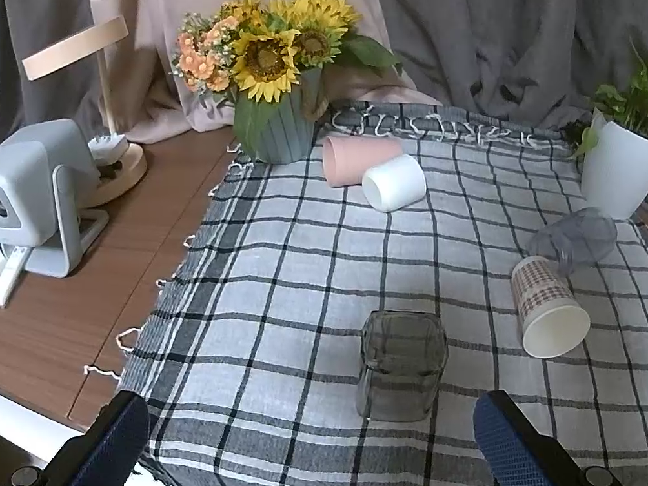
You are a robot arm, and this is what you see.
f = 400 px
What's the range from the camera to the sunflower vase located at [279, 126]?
Around 561 mm.
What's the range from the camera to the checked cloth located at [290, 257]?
Around 469 mm.
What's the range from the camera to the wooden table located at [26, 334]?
Around 417 mm.
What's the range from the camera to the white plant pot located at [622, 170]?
Around 432 mm.
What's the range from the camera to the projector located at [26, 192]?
Around 373 mm.
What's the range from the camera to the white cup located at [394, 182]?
Around 482 mm.
